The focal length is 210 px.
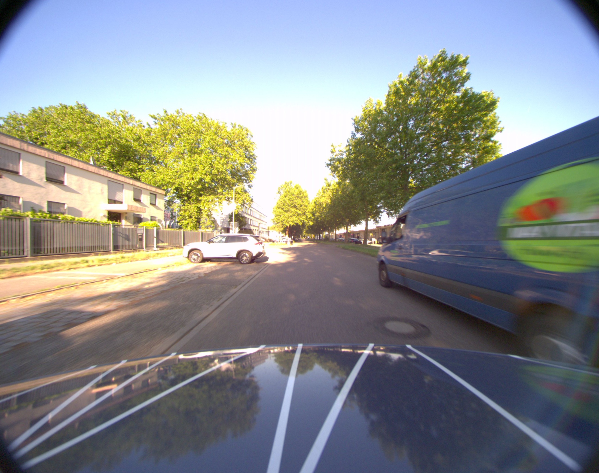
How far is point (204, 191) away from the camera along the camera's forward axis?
27.6 m

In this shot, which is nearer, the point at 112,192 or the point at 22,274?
the point at 22,274

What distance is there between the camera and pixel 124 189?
68.6 ft

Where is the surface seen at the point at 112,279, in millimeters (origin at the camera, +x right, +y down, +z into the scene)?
(-6622, 1440, 7411)

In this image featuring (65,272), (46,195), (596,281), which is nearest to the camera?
(596,281)

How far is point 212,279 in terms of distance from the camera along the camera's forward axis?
8.27 metres

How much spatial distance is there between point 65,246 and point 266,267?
10.9 meters

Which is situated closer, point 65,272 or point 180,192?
point 65,272

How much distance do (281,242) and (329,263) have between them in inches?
1184

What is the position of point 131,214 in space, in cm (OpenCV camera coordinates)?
(-1752, -254, 2182)

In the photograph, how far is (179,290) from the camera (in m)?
6.62

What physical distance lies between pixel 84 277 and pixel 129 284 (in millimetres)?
1819

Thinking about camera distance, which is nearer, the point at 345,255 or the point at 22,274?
the point at 22,274

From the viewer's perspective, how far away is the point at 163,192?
26718 millimetres

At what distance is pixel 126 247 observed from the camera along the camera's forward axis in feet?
51.2

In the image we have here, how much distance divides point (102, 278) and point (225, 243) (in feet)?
17.3

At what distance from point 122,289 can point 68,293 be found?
113 centimetres

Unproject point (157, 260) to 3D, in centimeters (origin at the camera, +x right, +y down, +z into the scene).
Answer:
(-860, 133, 1267)

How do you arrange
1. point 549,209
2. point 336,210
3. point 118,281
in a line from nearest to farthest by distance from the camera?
point 549,209, point 118,281, point 336,210

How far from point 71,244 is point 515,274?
1776cm

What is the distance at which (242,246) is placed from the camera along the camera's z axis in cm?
1173

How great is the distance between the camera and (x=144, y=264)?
36.3 feet

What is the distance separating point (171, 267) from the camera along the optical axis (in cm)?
1036
